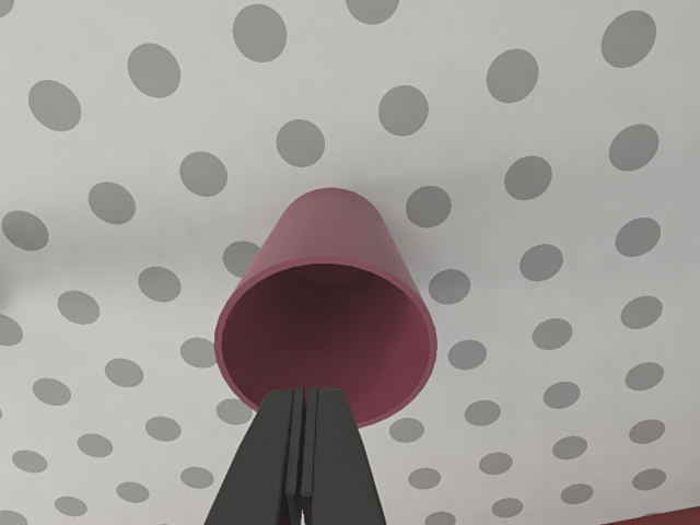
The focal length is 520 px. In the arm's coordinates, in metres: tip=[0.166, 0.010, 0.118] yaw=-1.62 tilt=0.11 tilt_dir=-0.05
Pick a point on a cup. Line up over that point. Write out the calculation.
Cup: pixel (328, 312)
Going straight down, the gripper lands at: (329, 151)
Gap right in the image ≈ -0.003 m
Gap up in the image ≈ -0.083 m
Image right, in the arm's axes = (cos(yaw), sin(yaw)) = (cos(-1.62), sin(-1.62)) = (-0.049, -0.999)
Image up, in the arm's axes = (-sin(yaw), cos(yaw)) = (0.999, -0.049)
Move = gap right * image right + gap up * image up = -0.003 * (-0.049, -0.999) + (-0.083) * (0.999, -0.049) = (-0.083, 0.007) m
Goal = tip + move = (0.166, 0.010) + (-0.083, 0.007) = (0.083, 0.017) m
Length of the move = sqrt((-0.083)^2 + 0.007^2) = 0.083 m
Already lined up (within 0.02 m)? 0.083 >= 0.02, so no
